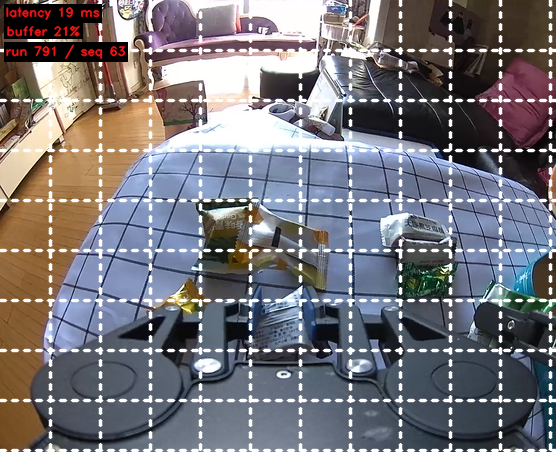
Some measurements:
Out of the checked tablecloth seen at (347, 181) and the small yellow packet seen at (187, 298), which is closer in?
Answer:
The small yellow packet
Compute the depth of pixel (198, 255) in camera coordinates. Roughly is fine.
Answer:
Around 0.20 metres
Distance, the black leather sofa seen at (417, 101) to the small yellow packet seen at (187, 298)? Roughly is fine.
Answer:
Around 1.30 metres
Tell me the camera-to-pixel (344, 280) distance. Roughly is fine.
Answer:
Around 0.20 metres
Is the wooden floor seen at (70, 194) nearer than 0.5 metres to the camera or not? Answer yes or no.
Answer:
No
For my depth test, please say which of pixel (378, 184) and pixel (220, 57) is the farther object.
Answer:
Pixel (220, 57)
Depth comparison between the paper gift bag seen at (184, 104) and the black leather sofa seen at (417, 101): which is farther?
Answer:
The black leather sofa
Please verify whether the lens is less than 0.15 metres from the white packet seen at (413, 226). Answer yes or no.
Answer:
No
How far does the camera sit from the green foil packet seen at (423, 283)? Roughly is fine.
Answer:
Around 0.18 metres
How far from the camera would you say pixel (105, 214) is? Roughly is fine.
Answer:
Around 0.23 metres
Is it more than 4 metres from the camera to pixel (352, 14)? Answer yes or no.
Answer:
No
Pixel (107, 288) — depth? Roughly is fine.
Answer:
Around 0.17 metres
